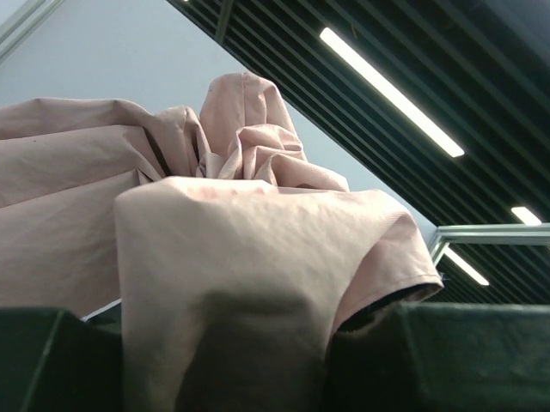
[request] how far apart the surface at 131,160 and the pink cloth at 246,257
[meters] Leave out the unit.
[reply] 0.066
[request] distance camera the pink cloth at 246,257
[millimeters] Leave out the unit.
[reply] 65
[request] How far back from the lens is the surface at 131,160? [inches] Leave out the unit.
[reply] 4.5
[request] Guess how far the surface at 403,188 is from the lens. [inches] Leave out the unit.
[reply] 131.9
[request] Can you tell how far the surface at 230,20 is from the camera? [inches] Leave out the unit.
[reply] 118.7
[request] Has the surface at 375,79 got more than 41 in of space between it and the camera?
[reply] yes
